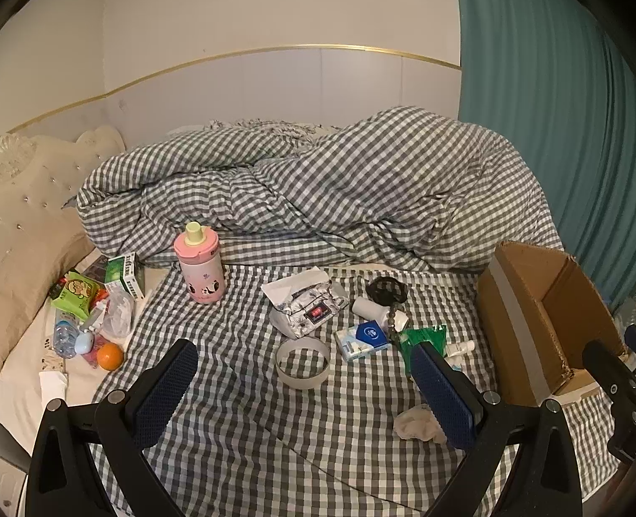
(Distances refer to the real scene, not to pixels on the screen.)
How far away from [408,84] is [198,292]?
4.184 ft

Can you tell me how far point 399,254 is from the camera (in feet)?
1.855

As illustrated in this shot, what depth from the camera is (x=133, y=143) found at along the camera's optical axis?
1189 mm

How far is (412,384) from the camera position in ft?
1.114

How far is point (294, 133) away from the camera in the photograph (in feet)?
2.216

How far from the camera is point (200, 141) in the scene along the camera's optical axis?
1.626ft

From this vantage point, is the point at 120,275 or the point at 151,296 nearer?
the point at 120,275

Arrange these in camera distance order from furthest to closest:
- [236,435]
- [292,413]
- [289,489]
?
[292,413], [236,435], [289,489]

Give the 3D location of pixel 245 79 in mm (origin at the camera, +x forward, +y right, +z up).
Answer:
(1025, -344, 897)

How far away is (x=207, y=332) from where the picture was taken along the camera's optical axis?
15.95 inches

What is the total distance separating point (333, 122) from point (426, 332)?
1116 mm

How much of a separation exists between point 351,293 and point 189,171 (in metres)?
0.438

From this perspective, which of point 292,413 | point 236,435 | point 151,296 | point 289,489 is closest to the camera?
point 289,489

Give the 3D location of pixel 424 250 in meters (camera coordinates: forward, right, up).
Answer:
(0.516, 0.225, 0.017)

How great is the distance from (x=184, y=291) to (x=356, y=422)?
0.419m

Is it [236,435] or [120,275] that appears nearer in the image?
[236,435]

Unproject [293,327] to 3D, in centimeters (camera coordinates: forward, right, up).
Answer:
(37.9, -3.7, -10.3)

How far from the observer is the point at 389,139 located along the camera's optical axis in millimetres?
432

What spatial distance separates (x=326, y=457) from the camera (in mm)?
252

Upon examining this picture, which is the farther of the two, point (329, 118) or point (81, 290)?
point (329, 118)

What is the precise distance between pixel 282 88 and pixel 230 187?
2.899 ft

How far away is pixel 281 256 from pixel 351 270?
0.151 m

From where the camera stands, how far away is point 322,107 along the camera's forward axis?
3.665ft
